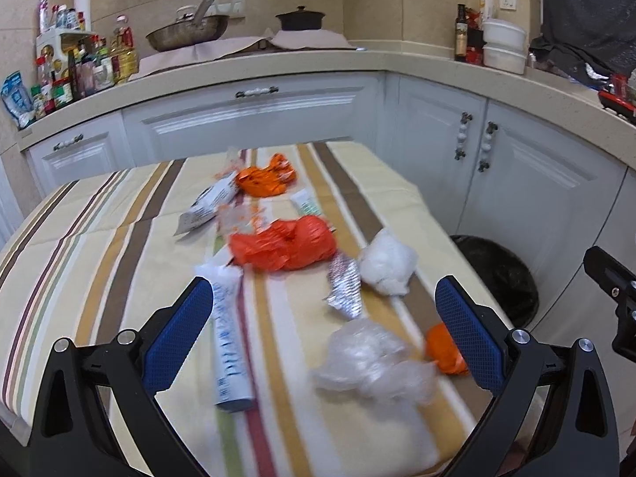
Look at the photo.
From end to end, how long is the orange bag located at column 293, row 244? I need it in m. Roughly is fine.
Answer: 0.09 metres.
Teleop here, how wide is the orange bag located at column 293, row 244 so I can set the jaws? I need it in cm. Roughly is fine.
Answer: 5 centimetres.
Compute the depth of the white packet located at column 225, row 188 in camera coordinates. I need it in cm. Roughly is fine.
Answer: 34 centimetres.
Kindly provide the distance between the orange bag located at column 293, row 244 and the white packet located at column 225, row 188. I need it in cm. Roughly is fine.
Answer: 15 centimetres.
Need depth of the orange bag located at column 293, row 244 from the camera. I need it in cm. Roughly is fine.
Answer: 24 centimetres.
